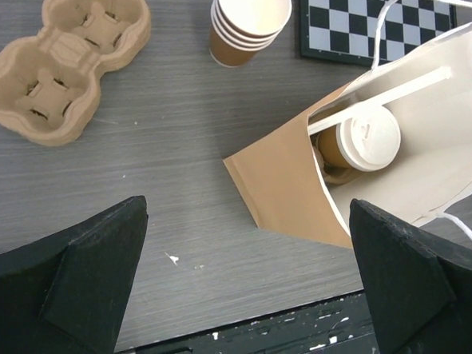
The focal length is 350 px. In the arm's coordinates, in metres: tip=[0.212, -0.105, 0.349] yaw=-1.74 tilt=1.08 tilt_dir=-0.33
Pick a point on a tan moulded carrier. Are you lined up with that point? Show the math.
Tan moulded carrier: at (37, 89)
Spot straight below the gripper: (175, 220)
Error right in the picture ≈ -0.172 m
Error up in the picture ≈ 0.149 m
Picture right, in the arm's axes = (cos(yaw), sin(yaw)) = (cos(-1.74), sin(-1.74)) = (-0.168, -0.986)
Picture up, in the arm's axes = (-sin(yaw), cos(yaw)) = (0.986, -0.168)
Move = error right × picture right + error up × picture up = -0.172 × (-0.168, -0.986) + 0.149 × (0.986, -0.168) = (0.176, 0.145) m
Target = tip + move = (0.212, -0.105) + (0.176, 0.145) = (0.388, 0.040) m
Length of the move = √(0.176² + 0.145²) = 0.228 m
Lined up (within 0.02 m)? 0.228 ≥ 0.02, so no
